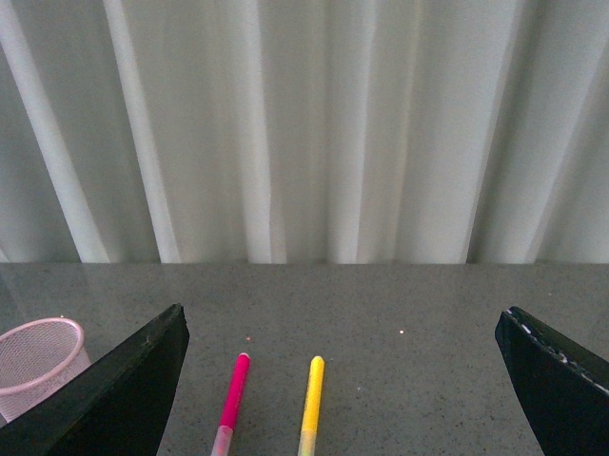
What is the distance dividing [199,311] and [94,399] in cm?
49.8

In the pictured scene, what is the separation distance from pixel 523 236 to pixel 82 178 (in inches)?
27.68

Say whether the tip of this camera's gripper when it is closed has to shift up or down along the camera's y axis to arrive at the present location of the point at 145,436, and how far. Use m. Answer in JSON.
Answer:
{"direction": "down", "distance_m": 0.021}

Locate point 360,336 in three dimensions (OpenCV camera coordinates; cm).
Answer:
(7.2, 13.5, 49.1)

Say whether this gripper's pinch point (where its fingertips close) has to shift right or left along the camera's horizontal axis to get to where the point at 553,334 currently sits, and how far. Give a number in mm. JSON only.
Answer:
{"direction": "right", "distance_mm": 47}

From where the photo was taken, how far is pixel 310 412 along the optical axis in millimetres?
386

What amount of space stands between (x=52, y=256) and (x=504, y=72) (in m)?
0.79

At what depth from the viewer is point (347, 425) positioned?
38.3cm

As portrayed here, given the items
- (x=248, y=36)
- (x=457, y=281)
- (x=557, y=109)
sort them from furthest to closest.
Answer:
(x=457, y=281) → (x=557, y=109) → (x=248, y=36)

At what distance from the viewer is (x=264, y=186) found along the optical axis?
0.58m

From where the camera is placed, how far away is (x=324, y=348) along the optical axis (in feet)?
1.56

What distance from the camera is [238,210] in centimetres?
64.9

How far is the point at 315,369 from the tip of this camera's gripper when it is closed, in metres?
0.36

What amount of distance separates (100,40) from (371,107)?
0.39 meters

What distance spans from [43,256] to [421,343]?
668 millimetres

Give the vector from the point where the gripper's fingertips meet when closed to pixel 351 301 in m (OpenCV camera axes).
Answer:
(0.061, 0.079, 0.457)

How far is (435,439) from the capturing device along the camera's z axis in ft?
1.21

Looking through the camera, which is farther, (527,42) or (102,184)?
(102,184)

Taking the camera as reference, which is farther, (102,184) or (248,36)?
(102,184)

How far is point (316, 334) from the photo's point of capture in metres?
0.50

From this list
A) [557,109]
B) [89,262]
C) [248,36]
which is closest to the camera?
[248,36]

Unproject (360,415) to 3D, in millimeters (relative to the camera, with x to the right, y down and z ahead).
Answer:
(58, 191, 392)

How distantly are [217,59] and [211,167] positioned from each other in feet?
0.54

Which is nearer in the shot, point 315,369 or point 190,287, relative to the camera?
point 315,369

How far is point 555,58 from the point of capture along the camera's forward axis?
48.4cm

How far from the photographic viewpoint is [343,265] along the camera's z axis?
64.3 cm

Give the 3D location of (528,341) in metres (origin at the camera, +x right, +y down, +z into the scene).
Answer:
(0.051, 0.025, 0.086)
